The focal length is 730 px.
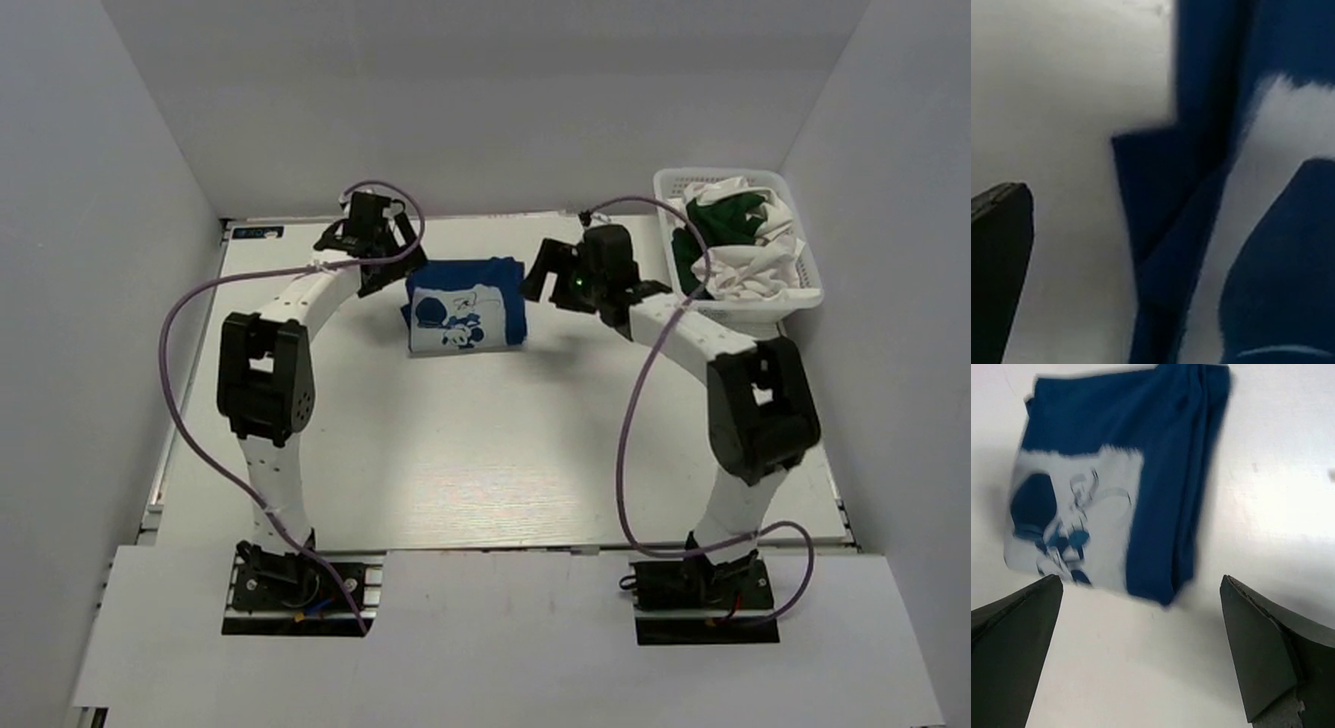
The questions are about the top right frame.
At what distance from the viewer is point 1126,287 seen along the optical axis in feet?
0.813

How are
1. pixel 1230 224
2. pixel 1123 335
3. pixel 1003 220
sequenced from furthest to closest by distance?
pixel 1123 335 > pixel 1230 224 > pixel 1003 220

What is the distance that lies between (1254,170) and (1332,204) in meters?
0.028

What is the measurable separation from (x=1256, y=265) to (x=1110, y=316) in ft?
0.189

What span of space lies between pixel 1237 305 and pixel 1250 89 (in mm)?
65

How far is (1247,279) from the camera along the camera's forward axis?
219mm

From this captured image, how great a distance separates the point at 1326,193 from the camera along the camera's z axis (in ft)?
0.715

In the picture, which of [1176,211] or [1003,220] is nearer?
[1003,220]

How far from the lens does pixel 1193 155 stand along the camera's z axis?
229 mm

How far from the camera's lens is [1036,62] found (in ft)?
0.730

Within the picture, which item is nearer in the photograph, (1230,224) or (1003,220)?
(1003,220)

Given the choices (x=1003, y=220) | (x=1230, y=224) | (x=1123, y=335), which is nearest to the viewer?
(x=1003, y=220)

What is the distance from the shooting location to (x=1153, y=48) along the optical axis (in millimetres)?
227

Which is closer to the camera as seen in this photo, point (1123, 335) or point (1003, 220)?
point (1003, 220)

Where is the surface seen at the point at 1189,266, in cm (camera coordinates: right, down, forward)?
(1.2, 2.5, 22.0)

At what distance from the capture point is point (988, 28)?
0.218m

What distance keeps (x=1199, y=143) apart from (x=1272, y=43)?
41 mm

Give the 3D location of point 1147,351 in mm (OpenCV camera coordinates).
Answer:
(-1, 51, 228)

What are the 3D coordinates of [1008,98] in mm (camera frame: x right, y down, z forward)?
(-43, -25, 224)

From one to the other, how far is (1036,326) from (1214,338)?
61 millimetres

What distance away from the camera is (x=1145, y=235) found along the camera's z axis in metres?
0.234

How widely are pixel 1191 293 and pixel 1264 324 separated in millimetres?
25

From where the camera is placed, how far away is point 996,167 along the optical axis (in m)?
0.229
